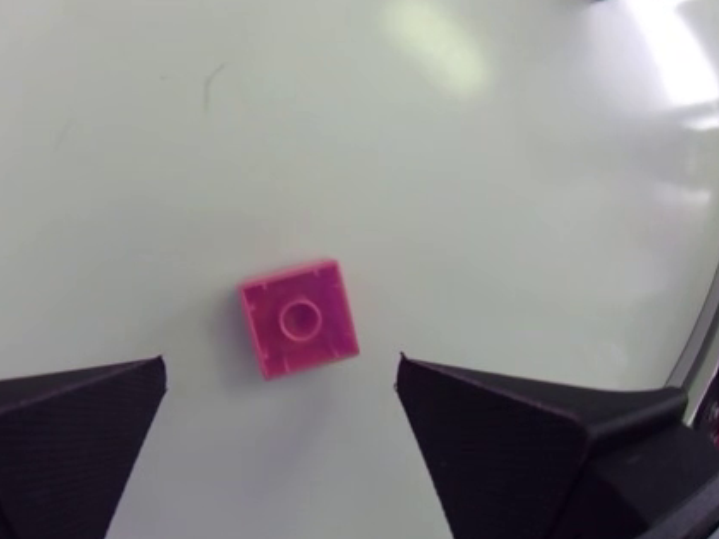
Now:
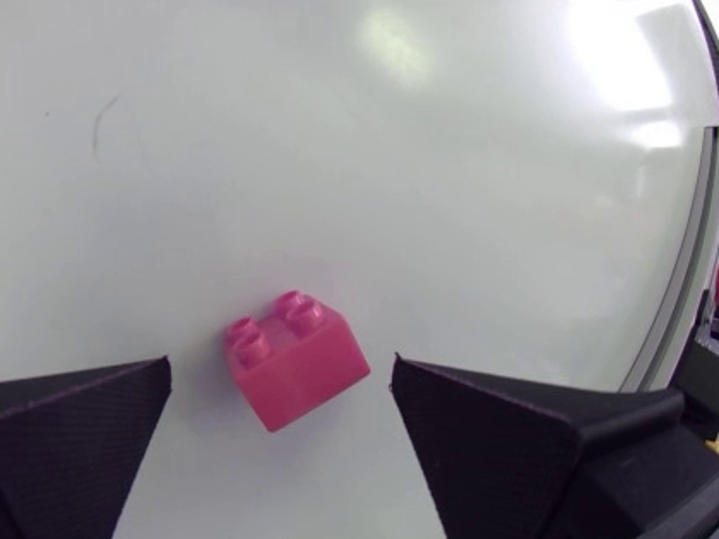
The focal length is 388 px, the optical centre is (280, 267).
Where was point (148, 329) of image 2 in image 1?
[251, 255]
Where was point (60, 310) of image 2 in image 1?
[173, 239]
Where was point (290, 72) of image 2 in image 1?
[364, 47]
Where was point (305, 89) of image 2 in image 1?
[377, 61]
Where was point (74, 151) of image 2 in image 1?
[189, 107]
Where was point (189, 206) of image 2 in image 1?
[288, 151]
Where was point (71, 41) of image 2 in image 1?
[180, 24]
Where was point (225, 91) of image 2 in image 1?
[313, 62]
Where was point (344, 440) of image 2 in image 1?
hidden
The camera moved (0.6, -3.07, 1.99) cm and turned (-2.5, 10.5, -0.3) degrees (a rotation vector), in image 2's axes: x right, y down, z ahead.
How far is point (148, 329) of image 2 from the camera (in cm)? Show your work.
Match in image 1: (251, 255)
Lens distortion: small
Corrected for the turn = (251, 255) rotated by (2.5, -10.5, 0.3) degrees = (178, 237)
Shift in y = 237 - 329 = -92 px
Pixels from centre = 237 - 267 = -30 px
Depth = (focal length · move down - pixels from centre · move ahead) / shift = (388 · (-3.07) - (-30) · 1.99) / (-92) = (-1191.16 - (-59.7)) / (-92) = -1131.46 / (-92) = 12.3 cm
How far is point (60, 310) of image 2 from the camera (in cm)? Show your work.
Match in image 1: (173, 239)
Lens distortion: too large to triangulate
Depth ≈ 11.1 cm
